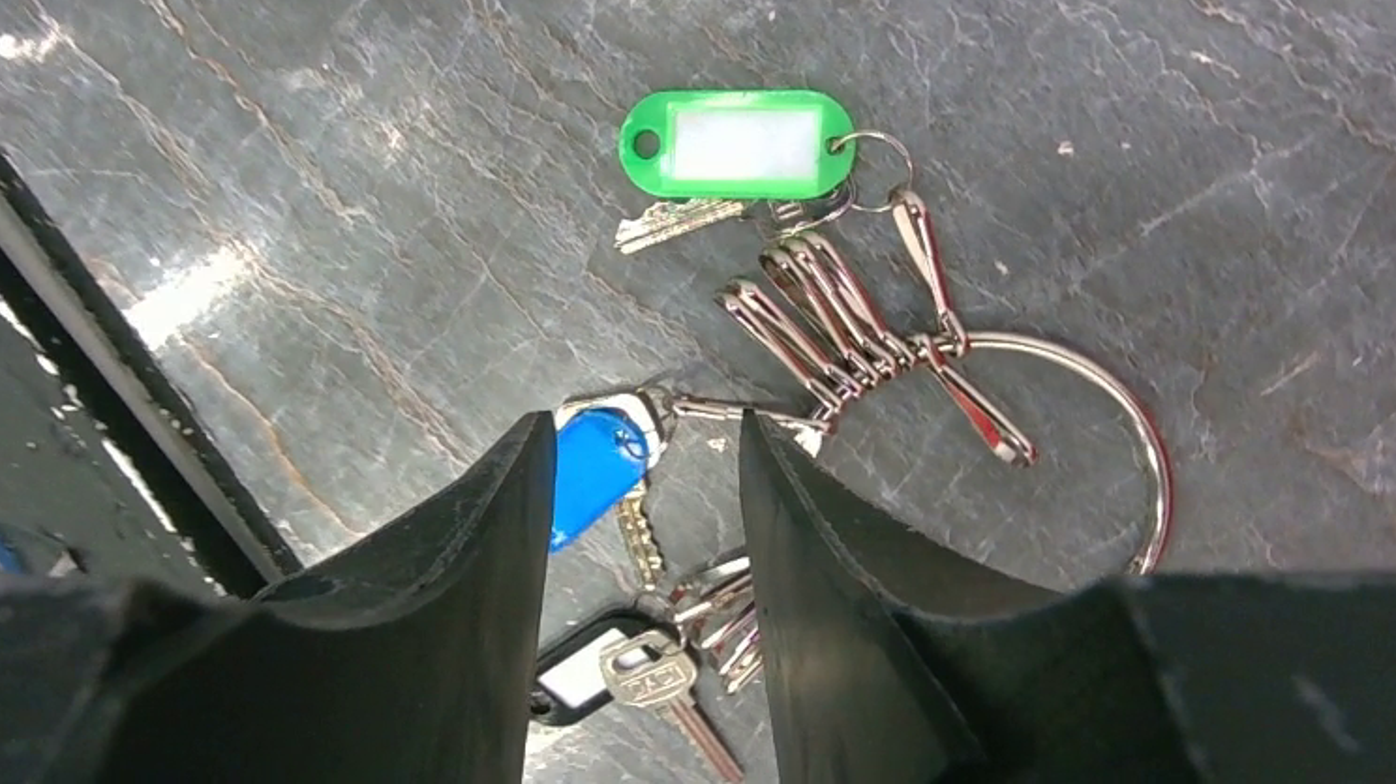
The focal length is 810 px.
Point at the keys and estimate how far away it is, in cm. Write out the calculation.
Position in the image: (676, 226)
Edge pixels: (615, 237), (729, 199)
Size in the image = sqrt((729 - 615)**2 + (237 - 199)**2) = 120 px
Actual size ~ 2.7 cm
Distance = focal length * actual size / size in the image = 810 * 2.7 / 120 = 18.2 cm
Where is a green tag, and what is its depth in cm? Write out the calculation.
Position in the image: (740, 143)
Edge pixels: (616, 145), (854, 145)
Size in the image = 854 - 616 = 238 px
Actual size ~ 4.9 cm
Distance = focal length * actual size / size in the image = 810 * 4.9 / 238 = 16.7 cm
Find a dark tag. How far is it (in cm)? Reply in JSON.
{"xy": [584, 674], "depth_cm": 21.5}
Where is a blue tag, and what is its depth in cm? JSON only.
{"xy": [595, 469], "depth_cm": 19.0}
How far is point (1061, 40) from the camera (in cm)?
15.3
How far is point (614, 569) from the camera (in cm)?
20.7
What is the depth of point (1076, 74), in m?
0.154
